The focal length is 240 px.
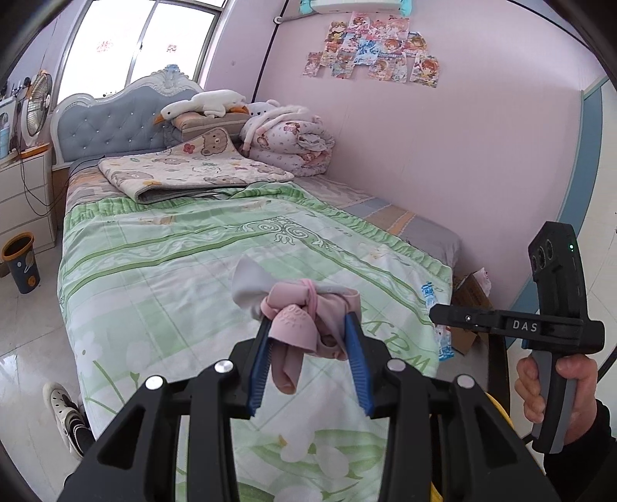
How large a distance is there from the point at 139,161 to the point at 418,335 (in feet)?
5.05

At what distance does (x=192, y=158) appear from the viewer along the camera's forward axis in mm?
1281

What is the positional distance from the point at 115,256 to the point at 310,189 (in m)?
1.14

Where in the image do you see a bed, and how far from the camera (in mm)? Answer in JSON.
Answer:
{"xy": [162, 278], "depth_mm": 385}

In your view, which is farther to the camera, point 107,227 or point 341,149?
point 341,149

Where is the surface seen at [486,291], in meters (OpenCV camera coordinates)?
(1.082, 0.170, 1.149)

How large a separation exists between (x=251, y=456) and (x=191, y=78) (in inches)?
105.07

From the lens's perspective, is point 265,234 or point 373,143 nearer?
point 265,234

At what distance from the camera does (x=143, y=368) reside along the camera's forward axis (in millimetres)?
226

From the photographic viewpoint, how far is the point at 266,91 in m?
2.04

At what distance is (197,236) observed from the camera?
21.85 inches

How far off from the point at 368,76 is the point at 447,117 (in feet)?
2.34

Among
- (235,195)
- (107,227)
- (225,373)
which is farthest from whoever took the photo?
(235,195)

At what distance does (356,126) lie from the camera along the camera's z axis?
164.5 cm

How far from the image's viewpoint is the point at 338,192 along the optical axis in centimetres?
148.3

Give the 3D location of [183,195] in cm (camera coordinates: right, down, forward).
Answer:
(-46.1, -24.7, 75.9)

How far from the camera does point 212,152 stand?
4.721 feet

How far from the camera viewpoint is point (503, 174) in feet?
3.62
